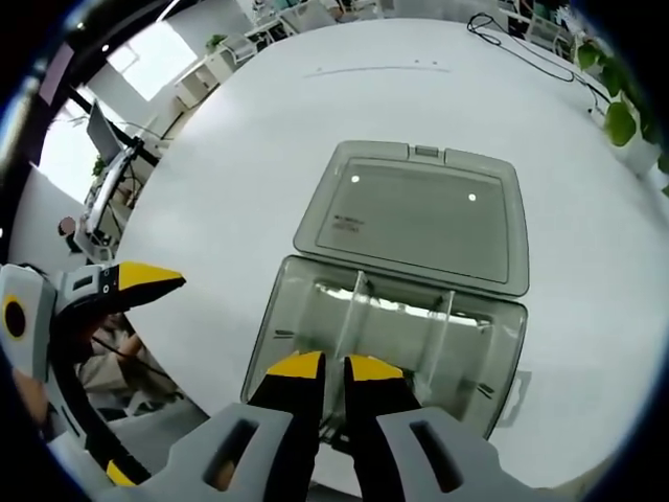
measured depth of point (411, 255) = 139 mm
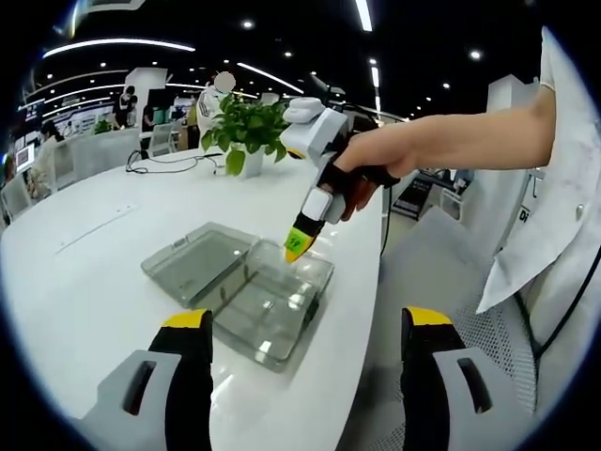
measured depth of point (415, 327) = 80 mm
